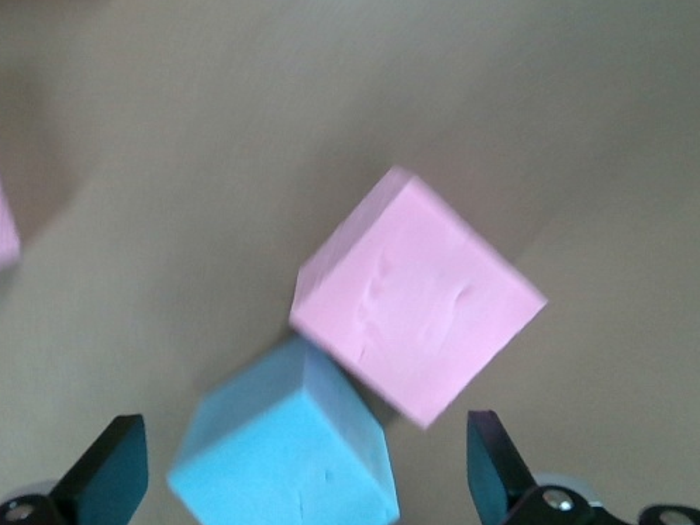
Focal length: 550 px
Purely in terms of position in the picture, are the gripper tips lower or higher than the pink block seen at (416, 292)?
Lower
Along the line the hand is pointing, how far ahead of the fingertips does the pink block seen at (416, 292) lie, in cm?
2.0 cm
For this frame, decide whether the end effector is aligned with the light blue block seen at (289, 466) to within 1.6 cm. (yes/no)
No
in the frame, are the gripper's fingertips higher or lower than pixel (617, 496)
Higher
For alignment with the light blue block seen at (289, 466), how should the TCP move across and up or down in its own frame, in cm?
Left by 0.8 cm, then down by 2.8 cm
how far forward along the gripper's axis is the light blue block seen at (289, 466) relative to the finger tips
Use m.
0.023 m
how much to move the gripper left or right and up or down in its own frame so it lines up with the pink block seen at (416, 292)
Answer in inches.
Right by 1.4 in, then up by 1.4 in
